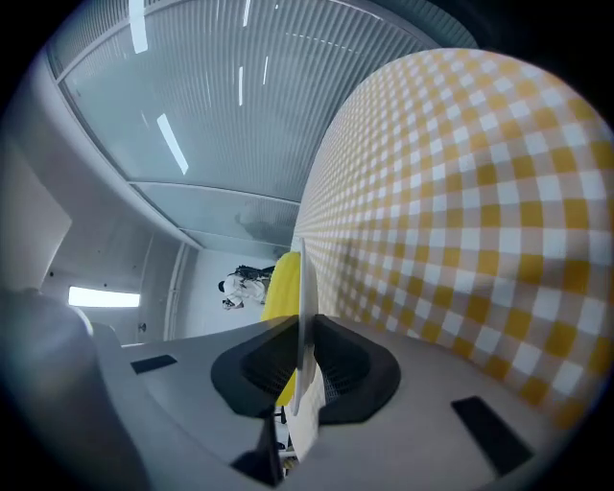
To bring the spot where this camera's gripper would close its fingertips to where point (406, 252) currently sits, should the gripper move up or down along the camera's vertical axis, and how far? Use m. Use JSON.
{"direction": "up", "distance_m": 0.047}

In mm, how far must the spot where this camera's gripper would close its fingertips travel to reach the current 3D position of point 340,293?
86

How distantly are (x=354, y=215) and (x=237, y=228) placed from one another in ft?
5.652

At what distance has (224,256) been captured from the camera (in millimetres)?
2850

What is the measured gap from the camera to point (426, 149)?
7.5 centimetres

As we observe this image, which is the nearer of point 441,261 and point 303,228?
point 441,261

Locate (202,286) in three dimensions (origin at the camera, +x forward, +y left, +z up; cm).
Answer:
(262.2, 222.0, -89.7)

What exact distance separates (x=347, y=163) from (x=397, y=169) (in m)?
0.133

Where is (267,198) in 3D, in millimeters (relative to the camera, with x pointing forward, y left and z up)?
(1026, 300, 341)

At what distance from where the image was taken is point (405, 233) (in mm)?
93

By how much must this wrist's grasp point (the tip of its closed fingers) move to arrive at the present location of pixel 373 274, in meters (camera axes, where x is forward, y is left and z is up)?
(0.015, -0.066, 0.026)

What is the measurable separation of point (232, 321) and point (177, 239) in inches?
79.34

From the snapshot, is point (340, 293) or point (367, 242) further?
point (340, 293)

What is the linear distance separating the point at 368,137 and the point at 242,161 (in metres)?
0.794

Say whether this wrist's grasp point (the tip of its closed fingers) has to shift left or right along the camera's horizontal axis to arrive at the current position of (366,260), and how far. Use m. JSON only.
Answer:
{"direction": "right", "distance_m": 0.064}

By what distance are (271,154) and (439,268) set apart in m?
0.825

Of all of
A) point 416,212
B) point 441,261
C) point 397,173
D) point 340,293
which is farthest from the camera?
point 340,293

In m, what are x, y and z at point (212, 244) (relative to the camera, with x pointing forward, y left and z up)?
(2.408, 1.763, -0.001)

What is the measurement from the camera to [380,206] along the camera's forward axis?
0.415 feet

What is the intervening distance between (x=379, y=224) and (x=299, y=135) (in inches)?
25.78

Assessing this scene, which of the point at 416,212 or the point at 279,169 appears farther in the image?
the point at 279,169

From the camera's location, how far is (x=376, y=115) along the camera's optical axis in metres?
0.139

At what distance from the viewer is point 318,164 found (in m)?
0.481

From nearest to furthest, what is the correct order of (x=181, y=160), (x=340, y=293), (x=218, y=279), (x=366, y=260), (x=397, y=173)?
1. (x=397, y=173)
2. (x=366, y=260)
3. (x=340, y=293)
4. (x=181, y=160)
5. (x=218, y=279)

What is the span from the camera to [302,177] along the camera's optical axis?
822 millimetres

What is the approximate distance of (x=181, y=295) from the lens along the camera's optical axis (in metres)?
2.438

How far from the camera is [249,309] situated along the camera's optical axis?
9.026 feet
